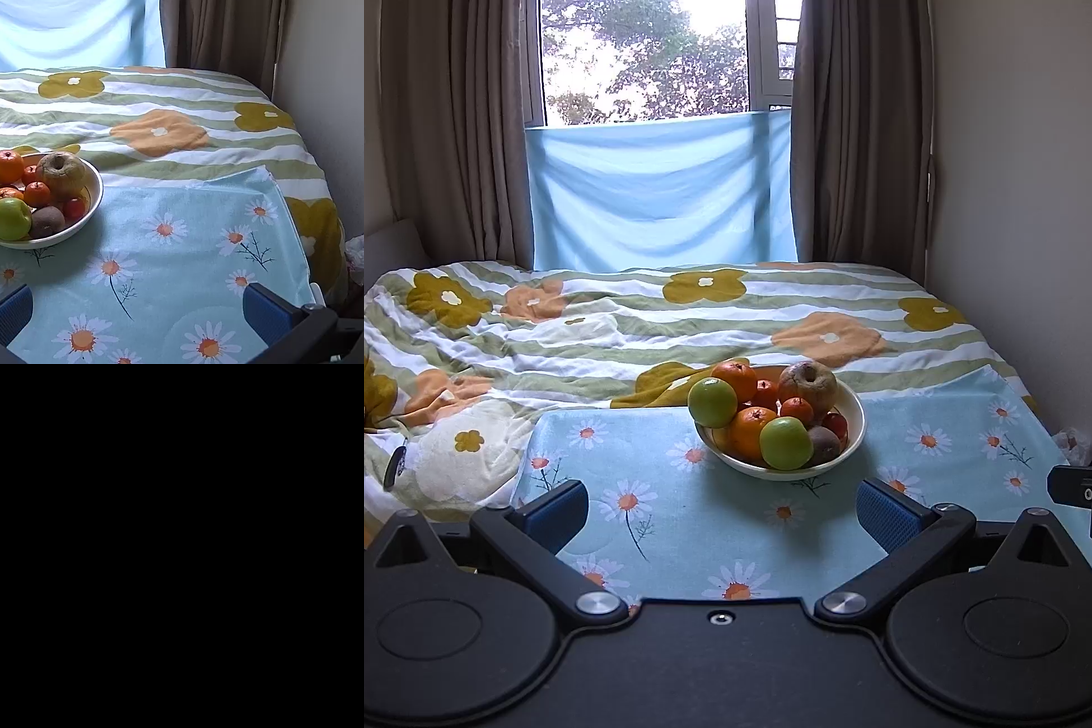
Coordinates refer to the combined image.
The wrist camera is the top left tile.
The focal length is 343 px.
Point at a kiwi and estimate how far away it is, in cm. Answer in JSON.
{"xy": [47, 221], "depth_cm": 40.9}
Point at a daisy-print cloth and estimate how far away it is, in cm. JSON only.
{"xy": [163, 259], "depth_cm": 42.7}
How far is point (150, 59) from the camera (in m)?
1.659
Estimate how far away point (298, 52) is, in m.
1.185
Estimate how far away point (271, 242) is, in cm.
44.8
